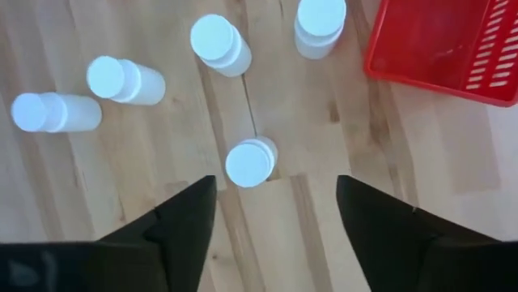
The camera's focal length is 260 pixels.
Q1. Seen from the reverse side of a transparent slide of this photo, which side of the bottle at x=218, y=44 is the white cap at x=320, y=13 on: right or left?
A1. left

Q2. Tapping the red basket at x=443, y=45 on its left edge sends it which way, away from the centre or toward the centre of the image?
A2. away from the centre

Q3. Would a coin placed midway between the bottle at x=218, y=44 and the white cap at x=320, y=13 be on the right of the white cap at x=320, y=13 in the photo?
A3. no

